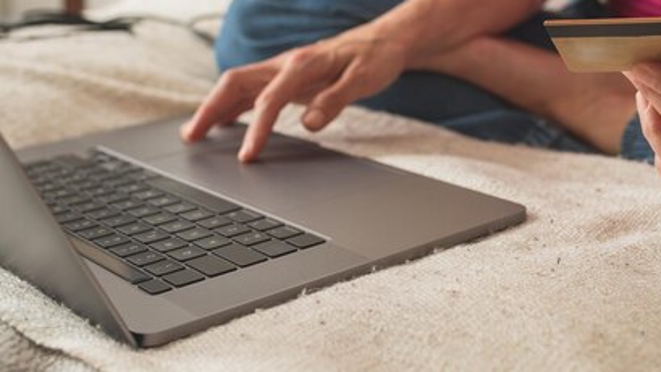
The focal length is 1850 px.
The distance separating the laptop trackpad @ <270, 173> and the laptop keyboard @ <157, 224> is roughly 4 inches.
